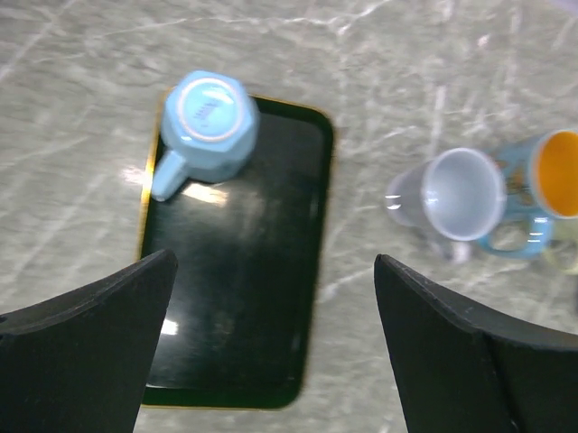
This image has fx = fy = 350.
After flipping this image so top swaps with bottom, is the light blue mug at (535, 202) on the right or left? right
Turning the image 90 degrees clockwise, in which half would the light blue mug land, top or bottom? bottom
